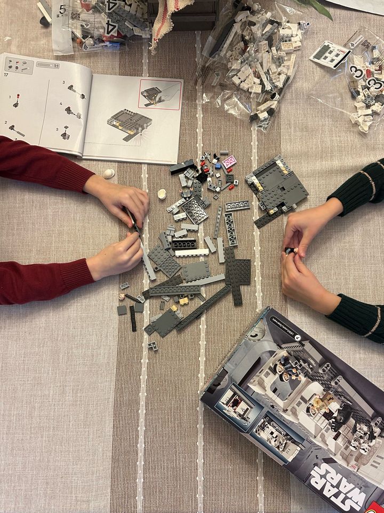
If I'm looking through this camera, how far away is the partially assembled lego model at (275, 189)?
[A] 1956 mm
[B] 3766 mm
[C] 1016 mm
[C] 1016 mm
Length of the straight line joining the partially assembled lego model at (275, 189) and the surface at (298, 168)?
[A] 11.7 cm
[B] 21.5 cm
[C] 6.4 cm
[C] 6.4 cm
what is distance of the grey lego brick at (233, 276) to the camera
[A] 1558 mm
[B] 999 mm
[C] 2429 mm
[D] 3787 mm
[B] 999 mm
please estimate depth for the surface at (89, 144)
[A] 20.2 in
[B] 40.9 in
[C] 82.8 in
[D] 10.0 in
[B] 40.9 in
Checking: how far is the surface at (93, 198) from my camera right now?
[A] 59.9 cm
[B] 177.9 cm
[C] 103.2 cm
[C] 103.2 cm
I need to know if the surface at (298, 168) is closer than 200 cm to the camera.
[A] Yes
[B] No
[A] Yes
